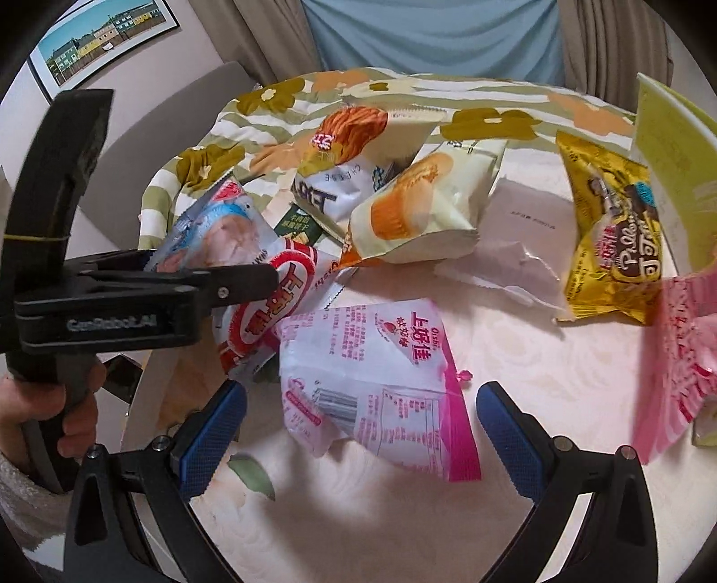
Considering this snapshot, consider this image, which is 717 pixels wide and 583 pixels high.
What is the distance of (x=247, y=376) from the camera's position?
0.537 ft

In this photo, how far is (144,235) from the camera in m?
0.552

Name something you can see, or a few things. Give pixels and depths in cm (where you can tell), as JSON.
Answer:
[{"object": "pink bag", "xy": [681, 359]}, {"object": "table", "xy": [516, 359], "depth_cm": 12.8}, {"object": "pink-and-white Oishi bag", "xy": [372, 386], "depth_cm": 11.0}]

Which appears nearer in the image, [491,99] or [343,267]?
[343,267]

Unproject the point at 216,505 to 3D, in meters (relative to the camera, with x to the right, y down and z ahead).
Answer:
(-0.092, 0.128, 0.125)

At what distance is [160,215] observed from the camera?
57.9cm

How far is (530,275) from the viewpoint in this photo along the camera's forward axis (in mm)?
132

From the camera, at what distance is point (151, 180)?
1.859ft

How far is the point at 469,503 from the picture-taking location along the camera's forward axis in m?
0.101

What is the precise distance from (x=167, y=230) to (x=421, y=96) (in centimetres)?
84.5

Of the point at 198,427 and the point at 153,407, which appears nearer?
the point at 198,427

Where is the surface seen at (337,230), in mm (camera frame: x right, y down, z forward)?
(-16, -55, 194)

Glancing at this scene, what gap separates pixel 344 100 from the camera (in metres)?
0.744

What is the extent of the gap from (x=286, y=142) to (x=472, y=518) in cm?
98.2

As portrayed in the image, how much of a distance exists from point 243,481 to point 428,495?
4.22 inches

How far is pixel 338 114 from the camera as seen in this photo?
0.560ft

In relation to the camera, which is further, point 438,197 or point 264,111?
point 264,111

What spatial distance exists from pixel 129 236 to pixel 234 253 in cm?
105.3
